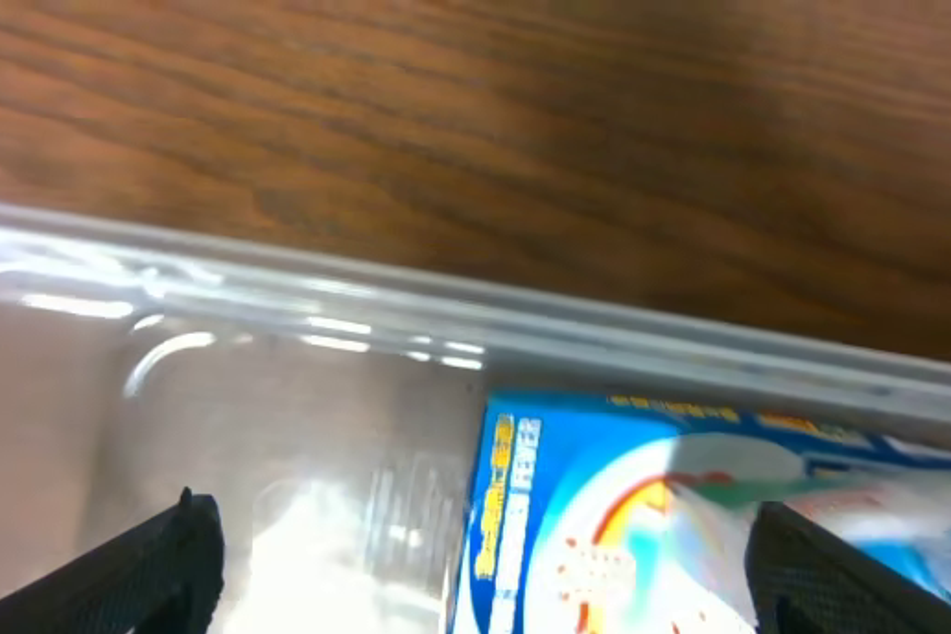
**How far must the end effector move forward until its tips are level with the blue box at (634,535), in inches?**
2 inches more.

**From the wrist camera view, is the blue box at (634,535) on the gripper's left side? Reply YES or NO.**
NO

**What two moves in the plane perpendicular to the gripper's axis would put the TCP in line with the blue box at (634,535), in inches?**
Move the gripper 2 inches right and 2 inches down.

